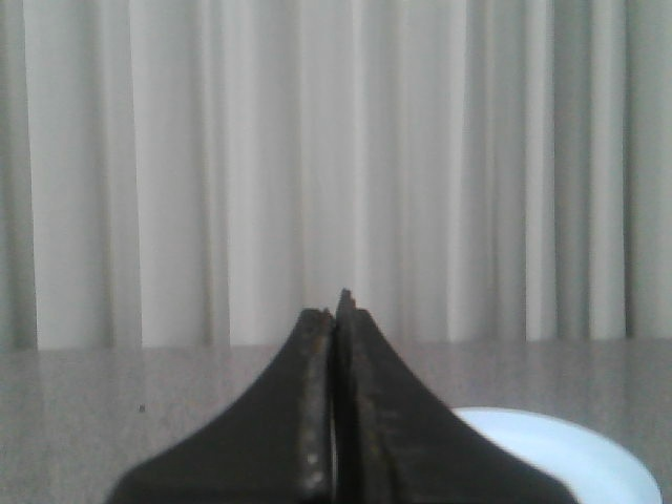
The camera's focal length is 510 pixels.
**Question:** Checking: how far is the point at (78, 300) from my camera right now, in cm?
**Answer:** 75.3 centimeters

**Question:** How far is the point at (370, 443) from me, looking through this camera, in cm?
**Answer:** 7.2 centimeters

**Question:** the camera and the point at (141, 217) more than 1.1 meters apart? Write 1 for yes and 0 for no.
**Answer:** 0

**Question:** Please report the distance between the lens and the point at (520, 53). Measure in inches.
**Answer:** 28.5 inches

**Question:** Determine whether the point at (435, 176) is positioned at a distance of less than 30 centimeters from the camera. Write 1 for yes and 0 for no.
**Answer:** 0

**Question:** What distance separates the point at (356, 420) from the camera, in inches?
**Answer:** 3.2 inches

